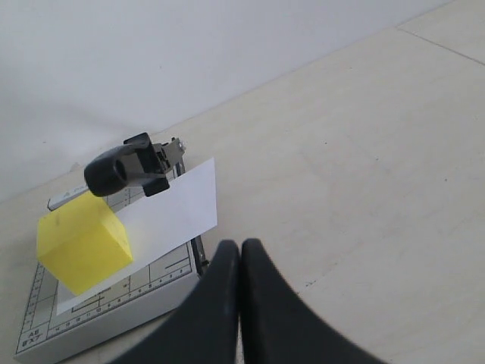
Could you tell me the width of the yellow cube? I'd put it at 3.1 inches.
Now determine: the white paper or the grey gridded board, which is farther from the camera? The white paper is more distant.
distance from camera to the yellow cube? Approximately 13.1 inches.
